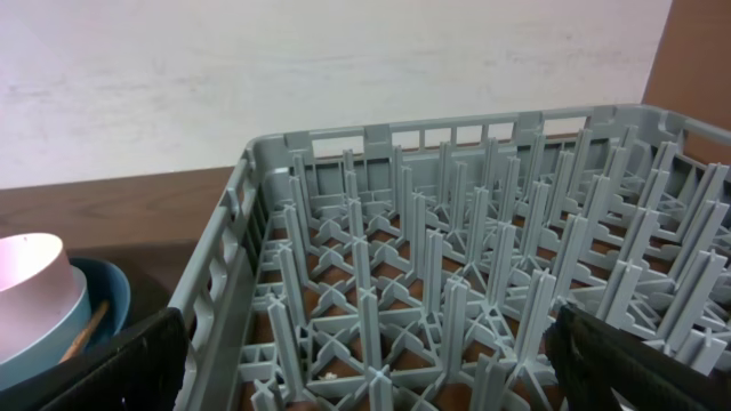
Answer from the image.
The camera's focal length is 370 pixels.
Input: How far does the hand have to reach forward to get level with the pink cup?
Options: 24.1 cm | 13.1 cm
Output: 13.1 cm
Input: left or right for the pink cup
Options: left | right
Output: left
